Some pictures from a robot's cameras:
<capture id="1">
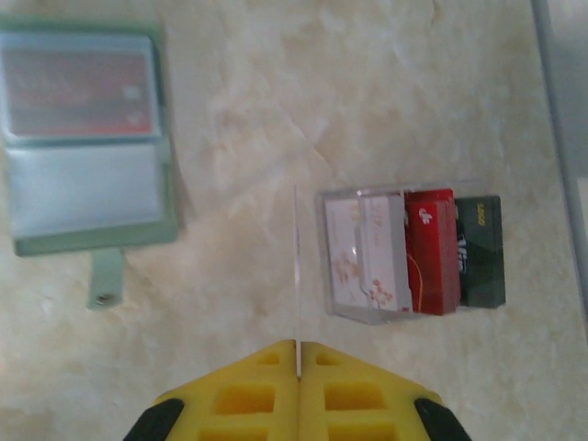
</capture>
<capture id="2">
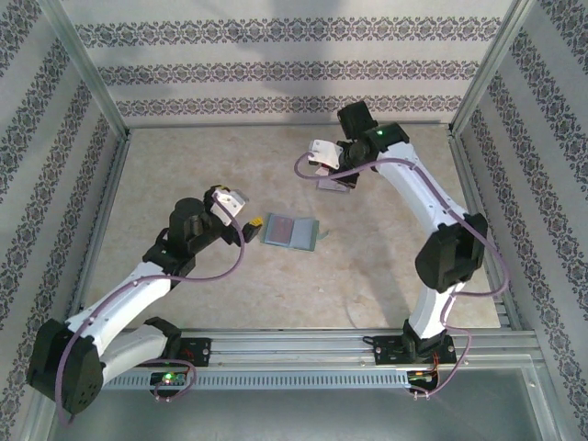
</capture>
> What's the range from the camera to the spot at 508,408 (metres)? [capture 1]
The range from the camera to the spot at 508,408 is 0.378 metres.
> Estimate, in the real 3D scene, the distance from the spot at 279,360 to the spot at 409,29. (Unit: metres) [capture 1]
The spot at 279,360 and the spot at 409,29 sit about 0.335 metres from each other.
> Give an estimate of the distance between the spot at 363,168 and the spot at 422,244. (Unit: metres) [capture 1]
distance from the spot at 363,168 to the spot at 422,244 is roughly 0.086 metres
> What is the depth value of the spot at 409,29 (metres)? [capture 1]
The z-distance from the camera to the spot at 409,29 is 0.322 metres.
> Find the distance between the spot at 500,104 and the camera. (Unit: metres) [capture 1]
Looking through the camera, the spot at 500,104 is about 0.355 metres away.
